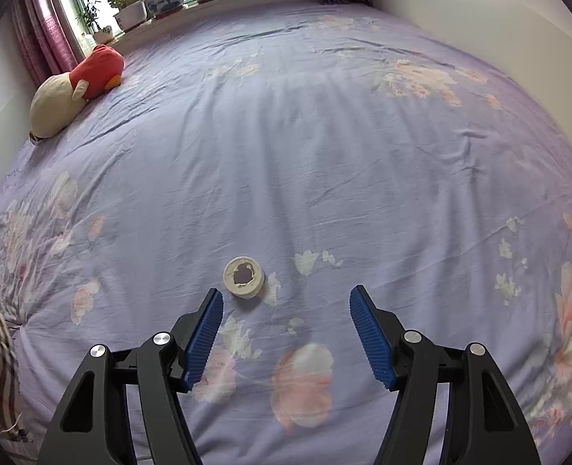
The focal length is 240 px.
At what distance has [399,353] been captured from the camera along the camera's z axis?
72mm

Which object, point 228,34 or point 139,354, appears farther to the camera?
point 228,34

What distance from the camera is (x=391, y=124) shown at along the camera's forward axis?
1.016 feet

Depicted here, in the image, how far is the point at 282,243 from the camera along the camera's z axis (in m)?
0.240

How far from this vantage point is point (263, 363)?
0.187 m

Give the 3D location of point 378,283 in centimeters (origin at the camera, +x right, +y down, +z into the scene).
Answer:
(8.6, 4.8, 20.7)

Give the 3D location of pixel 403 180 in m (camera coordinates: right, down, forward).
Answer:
(0.143, -0.063, 0.260)

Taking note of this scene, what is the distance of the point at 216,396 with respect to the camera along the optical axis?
6.93 inches

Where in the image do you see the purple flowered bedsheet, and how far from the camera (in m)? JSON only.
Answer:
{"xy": [327, 149], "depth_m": 0.295}

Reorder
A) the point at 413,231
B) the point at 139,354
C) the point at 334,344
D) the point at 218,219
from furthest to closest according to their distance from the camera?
the point at 218,219, the point at 413,231, the point at 334,344, the point at 139,354

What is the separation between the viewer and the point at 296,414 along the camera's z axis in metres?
0.160

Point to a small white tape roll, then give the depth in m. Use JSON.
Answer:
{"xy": [244, 278], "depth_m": 0.224}

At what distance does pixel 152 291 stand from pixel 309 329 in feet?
0.579

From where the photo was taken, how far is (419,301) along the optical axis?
0.629 ft

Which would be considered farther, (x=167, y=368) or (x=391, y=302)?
(x=391, y=302)

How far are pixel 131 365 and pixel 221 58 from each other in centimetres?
74.5

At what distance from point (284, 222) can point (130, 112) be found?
53.7cm

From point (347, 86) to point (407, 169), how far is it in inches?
8.76

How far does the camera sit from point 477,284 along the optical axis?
0.186 meters
